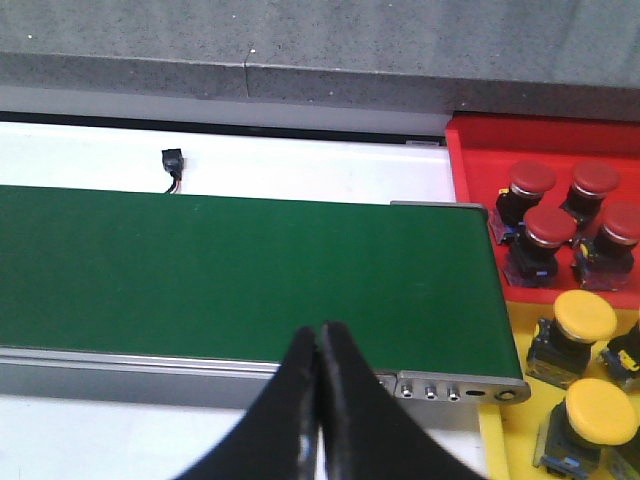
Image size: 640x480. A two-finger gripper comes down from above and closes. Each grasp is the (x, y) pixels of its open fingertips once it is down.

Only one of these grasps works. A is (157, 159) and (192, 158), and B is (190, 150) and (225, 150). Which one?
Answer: A

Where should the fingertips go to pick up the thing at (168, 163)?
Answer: [[155, 161], [193, 159]]

